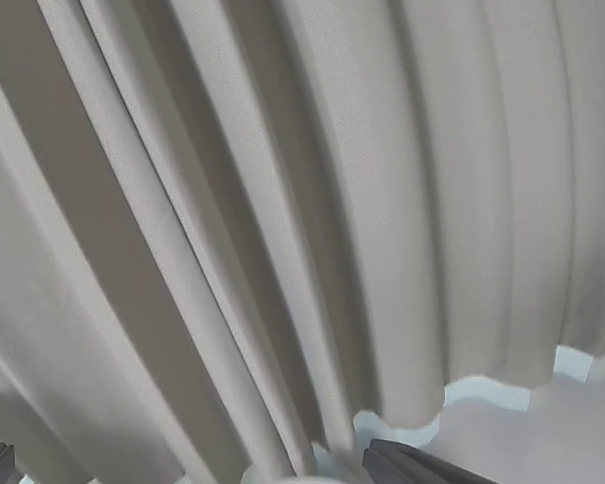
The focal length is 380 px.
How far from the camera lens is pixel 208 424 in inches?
23.19

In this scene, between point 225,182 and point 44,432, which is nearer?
point 225,182

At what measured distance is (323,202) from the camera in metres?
0.525

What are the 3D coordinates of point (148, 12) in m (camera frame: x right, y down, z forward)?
(-0.154, -0.258, 0.358)

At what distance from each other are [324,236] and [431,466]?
18.30 inches

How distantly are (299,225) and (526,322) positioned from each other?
0.506 meters

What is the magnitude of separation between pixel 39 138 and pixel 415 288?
1.839ft

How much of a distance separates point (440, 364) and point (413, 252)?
0.281 metres

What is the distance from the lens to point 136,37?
1.092ft

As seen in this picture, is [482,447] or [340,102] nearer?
[340,102]

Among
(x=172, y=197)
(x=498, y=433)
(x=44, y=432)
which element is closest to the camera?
(x=172, y=197)

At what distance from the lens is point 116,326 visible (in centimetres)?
43.8

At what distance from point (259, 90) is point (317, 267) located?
239 mm

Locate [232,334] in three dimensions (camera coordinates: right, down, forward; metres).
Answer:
(-0.089, 0.122, 0.488)

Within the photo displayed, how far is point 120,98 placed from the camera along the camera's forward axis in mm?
341

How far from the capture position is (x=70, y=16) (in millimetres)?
291

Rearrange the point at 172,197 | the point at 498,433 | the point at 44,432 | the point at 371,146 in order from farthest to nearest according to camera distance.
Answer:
the point at 498,433
the point at 44,432
the point at 371,146
the point at 172,197

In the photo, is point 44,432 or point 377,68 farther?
point 44,432

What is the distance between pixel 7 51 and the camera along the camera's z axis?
29.7cm

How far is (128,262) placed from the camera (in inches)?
17.97

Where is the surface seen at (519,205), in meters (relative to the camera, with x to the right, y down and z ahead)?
(0.340, -0.056, 0.580)

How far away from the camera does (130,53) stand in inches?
12.78

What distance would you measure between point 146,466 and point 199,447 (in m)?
0.197
